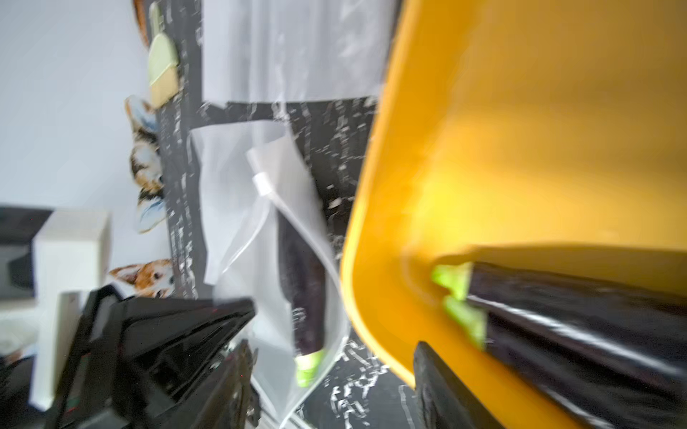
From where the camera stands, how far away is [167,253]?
64.2cm

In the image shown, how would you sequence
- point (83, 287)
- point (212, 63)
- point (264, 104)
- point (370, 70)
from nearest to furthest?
point (83, 287) < point (370, 70) < point (264, 104) < point (212, 63)

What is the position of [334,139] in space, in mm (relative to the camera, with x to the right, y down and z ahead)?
(1, -74, 244)

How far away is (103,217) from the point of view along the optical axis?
11.4 cm

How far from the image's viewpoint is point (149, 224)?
59.9 centimetres

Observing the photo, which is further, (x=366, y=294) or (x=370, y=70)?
(x=370, y=70)

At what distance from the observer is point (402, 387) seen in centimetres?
23.5

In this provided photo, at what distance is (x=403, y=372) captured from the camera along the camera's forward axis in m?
0.14

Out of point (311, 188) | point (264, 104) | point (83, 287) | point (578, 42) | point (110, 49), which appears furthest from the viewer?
point (110, 49)

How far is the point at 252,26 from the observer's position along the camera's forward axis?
11.45 inches

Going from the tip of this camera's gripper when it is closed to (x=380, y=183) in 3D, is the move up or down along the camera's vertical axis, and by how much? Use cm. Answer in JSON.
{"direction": "up", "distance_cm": 7.0}

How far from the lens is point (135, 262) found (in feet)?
1.93

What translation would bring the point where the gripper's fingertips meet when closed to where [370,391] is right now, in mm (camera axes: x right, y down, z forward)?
(39, 125, 165)

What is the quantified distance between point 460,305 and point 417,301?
0.110ft

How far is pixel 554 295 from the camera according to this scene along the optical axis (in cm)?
13.2

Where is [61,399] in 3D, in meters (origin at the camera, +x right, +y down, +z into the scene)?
(-0.131, 0.082, 0.116)

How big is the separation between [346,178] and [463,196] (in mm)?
108

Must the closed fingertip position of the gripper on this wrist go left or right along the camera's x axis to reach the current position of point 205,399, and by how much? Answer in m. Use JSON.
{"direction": "left", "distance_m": 0.036}

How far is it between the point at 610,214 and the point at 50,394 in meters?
0.30

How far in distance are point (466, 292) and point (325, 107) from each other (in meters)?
0.20

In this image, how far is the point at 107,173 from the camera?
522 millimetres

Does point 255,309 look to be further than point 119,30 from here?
No

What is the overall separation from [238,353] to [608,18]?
0.23 meters

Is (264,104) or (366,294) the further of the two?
(264,104)

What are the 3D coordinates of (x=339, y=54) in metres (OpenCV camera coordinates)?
(0.006, -0.143, 0.227)

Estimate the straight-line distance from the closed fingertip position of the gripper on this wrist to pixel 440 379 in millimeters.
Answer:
40

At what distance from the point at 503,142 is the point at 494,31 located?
0.209 ft
